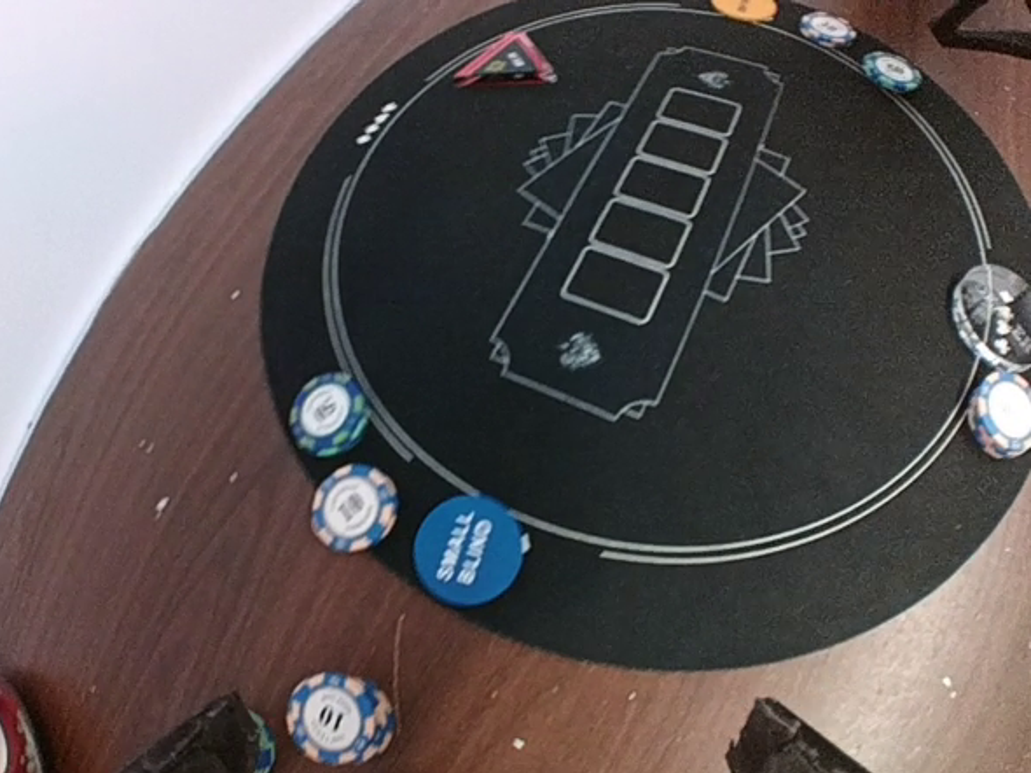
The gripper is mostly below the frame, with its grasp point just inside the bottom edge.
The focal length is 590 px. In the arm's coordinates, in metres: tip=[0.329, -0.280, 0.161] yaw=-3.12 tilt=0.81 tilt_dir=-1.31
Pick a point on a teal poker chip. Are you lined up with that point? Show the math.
Teal poker chip: pixel (329, 415)
Going straight down, the gripper lands at: (581, 688)
Gap right in the picture ≈ -0.116 m
Gap up in the picture ≈ 0.127 m
Picture right, in the arm's axes = (cos(yaw), sin(yaw)) = (cos(-3.12), sin(-3.12)) = (-1.000, -0.022)
Picture up, in the arm's axes = (-sin(yaw), cos(yaw)) = (0.022, -1.000)
Move = gap right · picture right + gap up · picture up = -0.116 · (-1.000, -0.022) + 0.127 · (0.022, -1.000) = (0.119, -0.124) m
Goal = tip + move = (0.329, -0.280) + (0.119, -0.124) = (0.448, -0.404) m
Distance to move = √(0.119² + (-0.124)²) = 0.172 m
Lined up (within 0.02 m)? 0.172 ≥ 0.02, so no
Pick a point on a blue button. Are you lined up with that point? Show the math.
Blue button: pixel (469, 541)
Going straight down, the gripper lands at: (581, 688)
Gap right in the picture ≈ -0.047 m
Gap up in the picture ≈ 0.064 m
Picture right, in the arm's axes = (cos(yaw), sin(yaw)) = (cos(-3.12), sin(-3.12)) = (-1.000, -0.022)
Picture up, in the arm's axes = (-sin(yaw), cos(yaw)) = (0.022, -1.000)
Move = gap right · picture right + gap up · picture up = -0.047 · (-1.000, -0.022) + 0.064 · (0.022, -1.000) = (0.048, -0.063) m
Goal = tip + move = (0.329, -0.280) + (0.048, -0.063) = (0.377, -0.343) m
Distance to move = √(0.048² + (-0.063)²) = 0.079 m
Lined up (within 0.02 m)? 0.079 ≥ 0.02, so no
